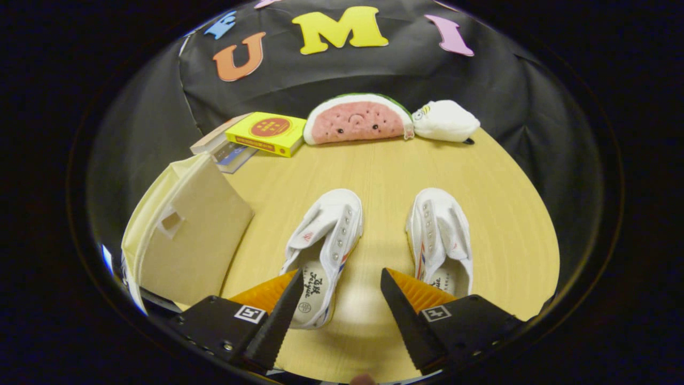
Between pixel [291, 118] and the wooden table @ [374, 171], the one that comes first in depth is the wooden table @ [374, 171].
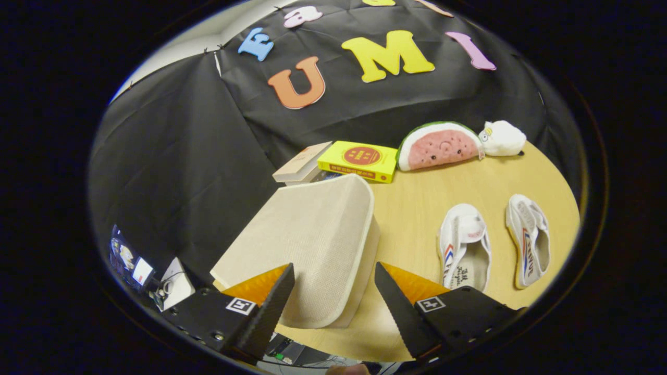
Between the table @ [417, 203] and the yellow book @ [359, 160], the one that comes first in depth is the table.
